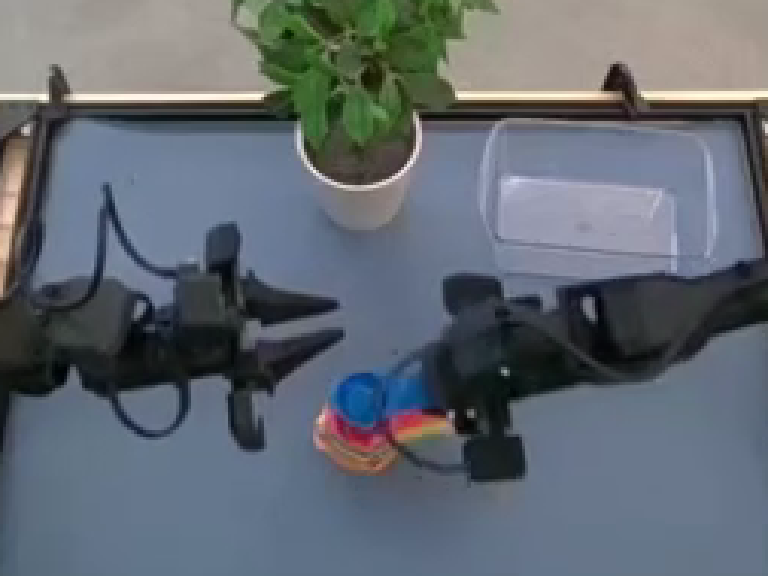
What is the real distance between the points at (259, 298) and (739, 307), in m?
0.37
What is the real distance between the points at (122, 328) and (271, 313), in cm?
13.5
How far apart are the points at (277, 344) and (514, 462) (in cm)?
22.9
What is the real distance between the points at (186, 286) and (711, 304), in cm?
39.0
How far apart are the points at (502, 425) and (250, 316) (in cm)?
23.7
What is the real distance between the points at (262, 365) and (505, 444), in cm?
22.3
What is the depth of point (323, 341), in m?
0.79
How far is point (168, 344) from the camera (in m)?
0.77
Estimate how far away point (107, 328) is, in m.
0.70
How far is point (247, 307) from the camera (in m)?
0.80
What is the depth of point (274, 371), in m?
0.80
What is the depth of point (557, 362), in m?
0.73
